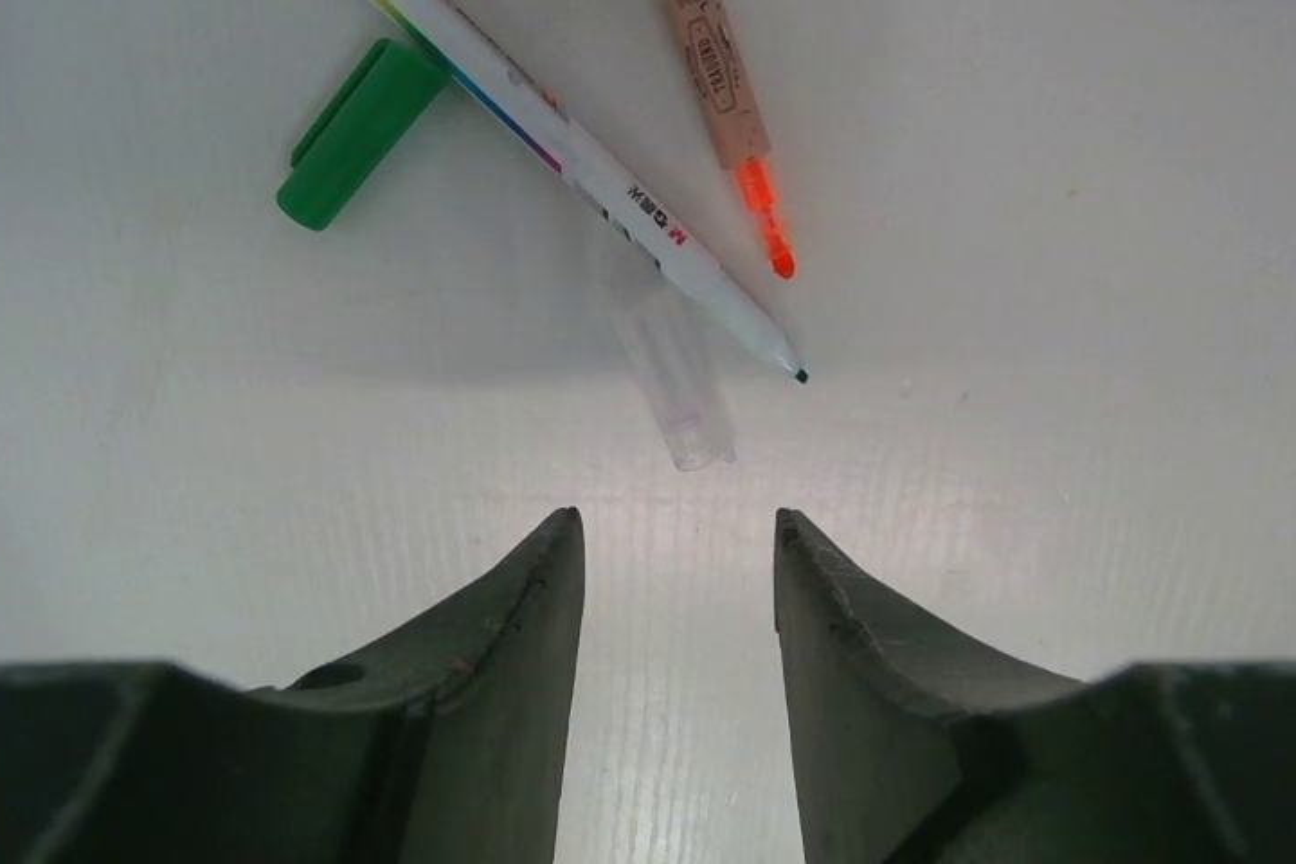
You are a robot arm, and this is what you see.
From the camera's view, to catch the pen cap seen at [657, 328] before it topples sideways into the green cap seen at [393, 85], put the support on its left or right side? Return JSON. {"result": "left"}
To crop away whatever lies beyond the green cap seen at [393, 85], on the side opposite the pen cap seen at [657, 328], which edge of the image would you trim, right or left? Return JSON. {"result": "left"}
